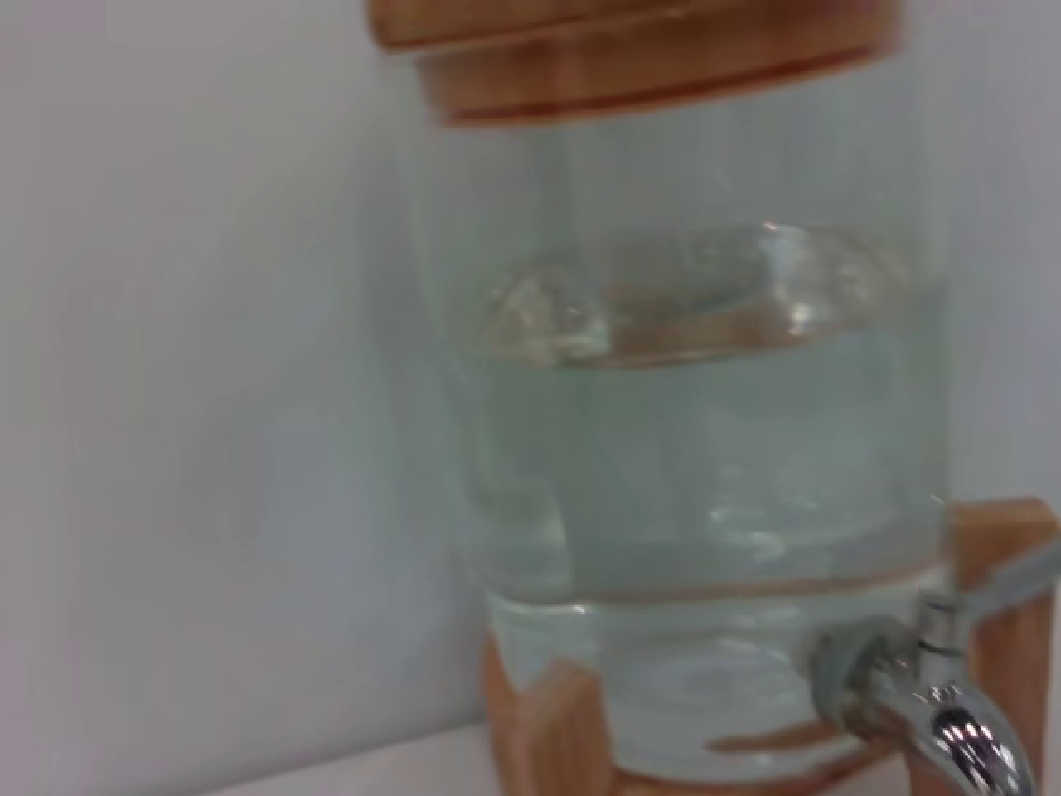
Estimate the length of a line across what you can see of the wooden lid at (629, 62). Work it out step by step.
Physical size ≈ 10.6 cm
Edge pixels: (418, 62), (864, 62)
Apparent size = 864 - 418 = 446 px
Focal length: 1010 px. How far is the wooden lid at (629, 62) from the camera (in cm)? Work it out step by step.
Depth = focal length * physical size / apparent size = 1010 * 10.6 / 446 = 24.0 cm
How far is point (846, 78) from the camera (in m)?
0.237
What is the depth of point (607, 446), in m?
0.266
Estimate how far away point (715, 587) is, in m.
0.278
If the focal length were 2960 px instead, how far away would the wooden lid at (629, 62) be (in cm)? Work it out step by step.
Depth = focal length * physical size / apparent size = 2960 * 10.6 / 446 = 70.3 cm
